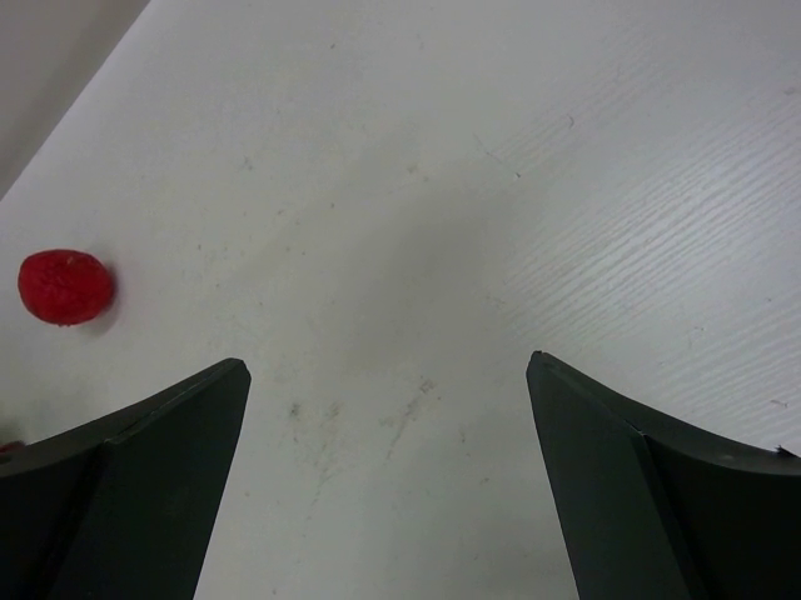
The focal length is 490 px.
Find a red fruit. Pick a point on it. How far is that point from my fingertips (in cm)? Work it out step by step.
Where the fingertips would meet: at (386, 368), depth ≈ 14.9 cm
Red fruit: at (65, 284), depth ≈ 39.5 cm
Forward = object depth − fingertip depth = 39.5 − 14.9 = 24.6 cm
Right of the fingertips ≈ -26.8 cm
Down from the fingertips ≈ -3.6 cm
Distance = √(forward² + right² + down²) = √(24.6² + (-26.8)² + (-3.6)²) = 36.6 cm
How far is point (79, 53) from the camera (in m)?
0.495
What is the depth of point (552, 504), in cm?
23.7
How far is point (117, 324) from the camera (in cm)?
43.1
